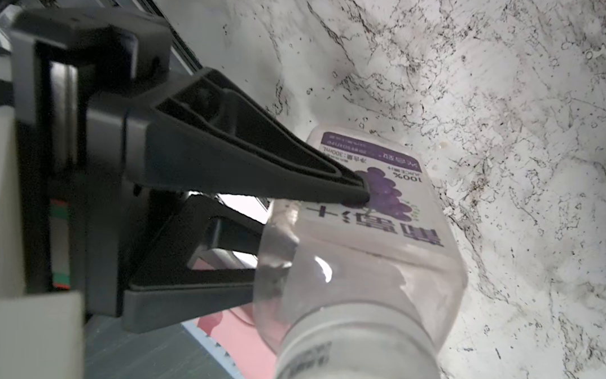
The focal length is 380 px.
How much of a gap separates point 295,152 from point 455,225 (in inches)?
7.53

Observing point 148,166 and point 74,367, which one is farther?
point 148,166

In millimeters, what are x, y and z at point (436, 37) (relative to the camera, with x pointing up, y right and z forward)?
(99, 94, 257)

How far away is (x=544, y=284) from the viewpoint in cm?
29.0

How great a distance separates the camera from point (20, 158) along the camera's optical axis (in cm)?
11.5

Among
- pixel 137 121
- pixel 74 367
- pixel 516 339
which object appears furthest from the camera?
pixel 516 339

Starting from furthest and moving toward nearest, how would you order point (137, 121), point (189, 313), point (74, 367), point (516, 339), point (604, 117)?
point (516, 339), point (604, 117), point (189, 313), point (137, 121), point (74, 367)

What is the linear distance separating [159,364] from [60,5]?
25.0 centimetres

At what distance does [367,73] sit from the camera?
0.27 metres

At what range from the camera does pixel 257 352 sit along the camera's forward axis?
0.26 metres

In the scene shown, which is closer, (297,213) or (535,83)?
(297,213)

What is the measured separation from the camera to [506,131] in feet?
0.87

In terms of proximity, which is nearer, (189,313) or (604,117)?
(189,313)

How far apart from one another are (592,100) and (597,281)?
14.4cm

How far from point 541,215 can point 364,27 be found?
0.634 ft

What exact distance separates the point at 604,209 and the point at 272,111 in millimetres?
272

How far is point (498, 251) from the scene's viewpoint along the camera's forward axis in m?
0.29

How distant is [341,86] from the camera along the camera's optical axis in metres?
0.27

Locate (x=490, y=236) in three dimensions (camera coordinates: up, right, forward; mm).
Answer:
(-35, 153, 285)

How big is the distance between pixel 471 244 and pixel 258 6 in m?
0.23

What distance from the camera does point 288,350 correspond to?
0.278ft

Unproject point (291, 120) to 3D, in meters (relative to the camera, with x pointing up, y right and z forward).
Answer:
(0.046, -0.005, 0.278)

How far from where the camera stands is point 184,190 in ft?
0.40
